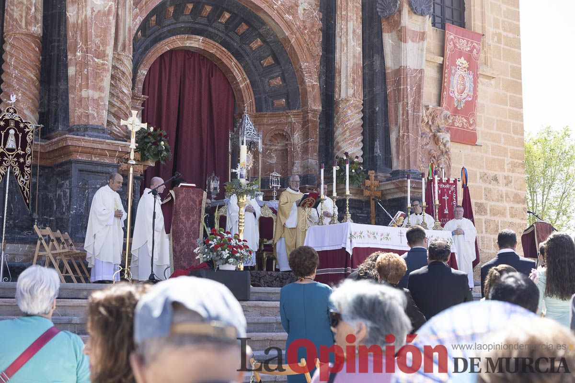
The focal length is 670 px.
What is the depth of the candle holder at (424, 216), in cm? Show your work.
Opposite edges: (422, 201), (426, 228)
Real span ≈ 39.5 cm
Apparent span = sqrt((426 - 422)^2 + (228 - 201)^2) = 27 px
Distance from the camera = focal length * real span / apparent span = 670 * 39.5 / 27 = 980.2 cm
